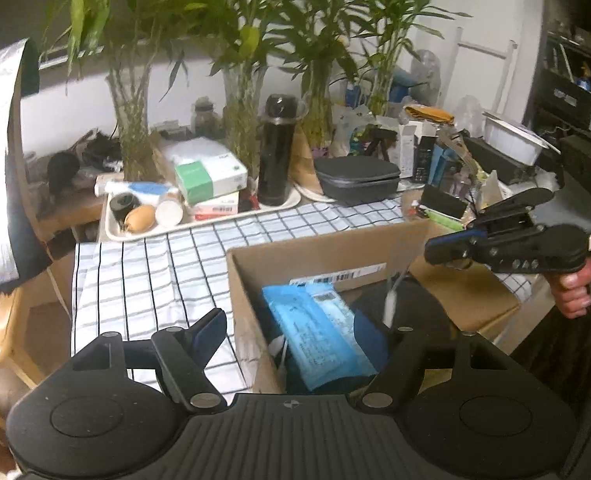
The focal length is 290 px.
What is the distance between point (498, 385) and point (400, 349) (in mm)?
35

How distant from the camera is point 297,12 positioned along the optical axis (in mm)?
580

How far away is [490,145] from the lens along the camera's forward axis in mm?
746

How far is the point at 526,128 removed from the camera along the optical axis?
0.680 metres

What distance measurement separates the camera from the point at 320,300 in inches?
11.53

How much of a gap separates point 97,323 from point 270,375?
12.86 inches

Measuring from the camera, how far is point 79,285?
1.269 ft

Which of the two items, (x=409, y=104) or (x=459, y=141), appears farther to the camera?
(x=409, y=104)

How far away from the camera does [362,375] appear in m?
0.210

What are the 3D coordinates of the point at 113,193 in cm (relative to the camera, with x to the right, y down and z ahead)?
(-42.4, -11.2, 57.4)

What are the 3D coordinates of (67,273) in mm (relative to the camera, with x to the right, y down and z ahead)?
(-726, 103, 709)

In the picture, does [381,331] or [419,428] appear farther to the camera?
[381,331]

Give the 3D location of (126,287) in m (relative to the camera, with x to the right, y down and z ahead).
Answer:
(-0.274, 0.075, 0.407)

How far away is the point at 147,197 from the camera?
550 mm

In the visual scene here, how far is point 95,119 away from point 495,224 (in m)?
1.249

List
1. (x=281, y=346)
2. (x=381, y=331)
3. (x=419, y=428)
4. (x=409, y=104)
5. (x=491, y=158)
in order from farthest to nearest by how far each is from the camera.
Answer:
(x=409, y=104) → (x=491, y=158) → (x=281, y=346) → (x=381, y=331) → (x=419, y=428)

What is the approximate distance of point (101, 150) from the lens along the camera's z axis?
726 mm

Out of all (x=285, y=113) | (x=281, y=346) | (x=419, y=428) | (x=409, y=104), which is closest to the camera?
(x=419, y=428)

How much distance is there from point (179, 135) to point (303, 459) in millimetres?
1086

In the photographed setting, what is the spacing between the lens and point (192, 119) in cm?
96.2

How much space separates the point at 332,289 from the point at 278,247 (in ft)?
0.275

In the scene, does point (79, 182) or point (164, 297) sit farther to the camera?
point (79, 182)

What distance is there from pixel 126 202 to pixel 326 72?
1.946 feet
